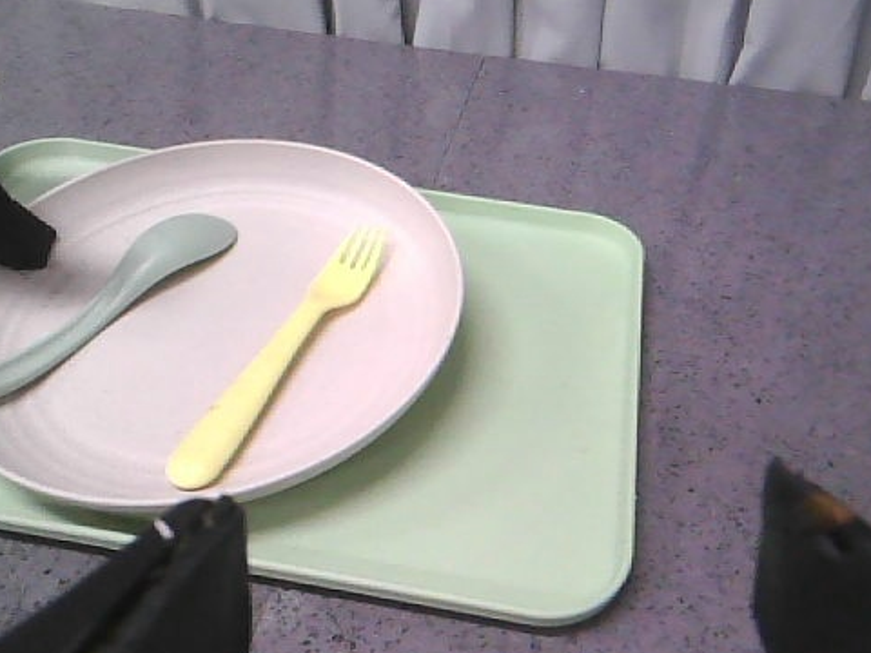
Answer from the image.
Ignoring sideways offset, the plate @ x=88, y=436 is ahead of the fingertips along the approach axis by 23.2 centimeters.
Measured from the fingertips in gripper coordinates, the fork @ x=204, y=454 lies 11.6 centimeters left, 11.1 centimeters down and 22.0 centimeters forward.
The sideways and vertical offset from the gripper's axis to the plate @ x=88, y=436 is 16.7 centimeters left and 10.9 centimeters down.
